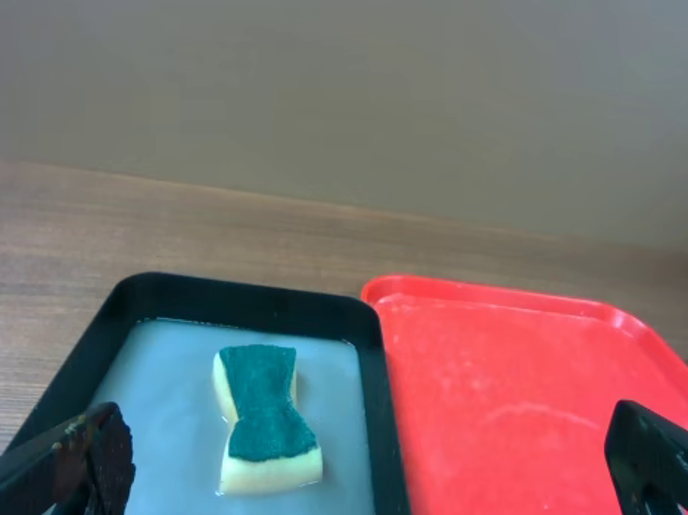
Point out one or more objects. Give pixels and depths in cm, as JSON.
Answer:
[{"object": "green-and-yellow sponge", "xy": [265, 420], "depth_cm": 26.7}]

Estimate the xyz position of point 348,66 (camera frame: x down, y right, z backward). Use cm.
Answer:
(-21.7, 0.6, -54.5)

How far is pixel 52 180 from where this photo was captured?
1.773ft

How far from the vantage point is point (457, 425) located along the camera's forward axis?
1.074ft

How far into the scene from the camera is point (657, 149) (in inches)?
24.83

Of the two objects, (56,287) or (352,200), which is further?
(352,200)

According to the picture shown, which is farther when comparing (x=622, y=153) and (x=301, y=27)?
(x=622, y=153)

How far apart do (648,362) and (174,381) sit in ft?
1.37

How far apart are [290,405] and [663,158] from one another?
25.06 inches

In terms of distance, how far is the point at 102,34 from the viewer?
1.674 ft

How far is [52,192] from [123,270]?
172 millimetres

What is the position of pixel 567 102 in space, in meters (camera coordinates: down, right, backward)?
(-0.196, 0.283, -0.586)

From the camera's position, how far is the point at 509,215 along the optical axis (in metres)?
0.66

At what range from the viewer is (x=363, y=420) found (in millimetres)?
316

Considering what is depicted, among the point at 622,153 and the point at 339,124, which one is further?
the point at 622,153

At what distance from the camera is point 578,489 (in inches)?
11.71

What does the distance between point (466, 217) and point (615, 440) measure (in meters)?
0.59

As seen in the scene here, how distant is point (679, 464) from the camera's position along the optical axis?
0.07m
